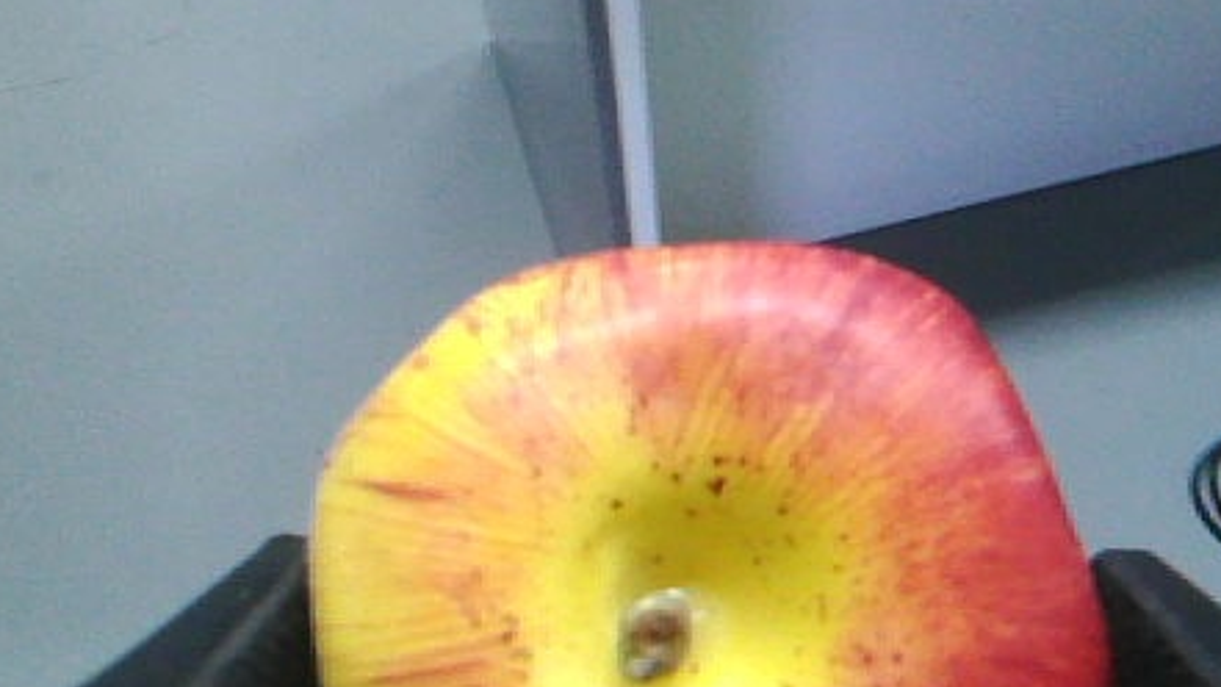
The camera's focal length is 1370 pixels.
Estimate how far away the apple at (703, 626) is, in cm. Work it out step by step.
True span ~ 6.0 cm
Endpoints: (317, 626), (1103, 626)
Apparent span = 1103 - 317 = 786 px
Depth = focal length * true span / apparent span = 1370 * 6.0 / 786 = 10.5 cm
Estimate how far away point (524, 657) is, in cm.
9.9
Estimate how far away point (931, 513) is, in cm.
10.2
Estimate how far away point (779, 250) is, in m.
0.117
